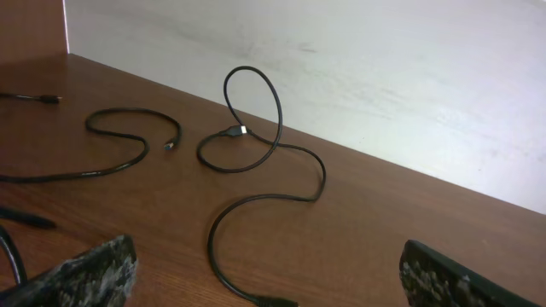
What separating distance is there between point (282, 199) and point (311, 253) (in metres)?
0.10

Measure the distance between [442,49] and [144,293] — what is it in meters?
0.60

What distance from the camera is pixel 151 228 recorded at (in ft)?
0.98

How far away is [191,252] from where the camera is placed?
288mm

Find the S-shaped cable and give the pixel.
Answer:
(128, 110)

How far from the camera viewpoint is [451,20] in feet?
1.61

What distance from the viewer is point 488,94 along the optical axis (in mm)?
535

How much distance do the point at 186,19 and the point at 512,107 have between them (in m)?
0.68

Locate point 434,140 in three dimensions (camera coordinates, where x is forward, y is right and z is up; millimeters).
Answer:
(594, 347, 30)

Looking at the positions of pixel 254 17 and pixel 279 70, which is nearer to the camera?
pixel 254 17

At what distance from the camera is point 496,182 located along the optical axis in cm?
61.5

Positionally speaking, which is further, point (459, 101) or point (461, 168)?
point (461, 168)

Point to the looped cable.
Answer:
[237, 130]

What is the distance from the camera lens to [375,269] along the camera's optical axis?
343 mm

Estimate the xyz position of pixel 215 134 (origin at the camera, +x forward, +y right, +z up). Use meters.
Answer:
(0.506, -0.107, 0.036)

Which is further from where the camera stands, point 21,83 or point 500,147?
point 500,147

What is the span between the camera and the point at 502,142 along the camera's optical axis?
0.57 metres

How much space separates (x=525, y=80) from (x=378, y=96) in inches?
10.39

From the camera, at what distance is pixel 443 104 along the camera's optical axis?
1.831ft
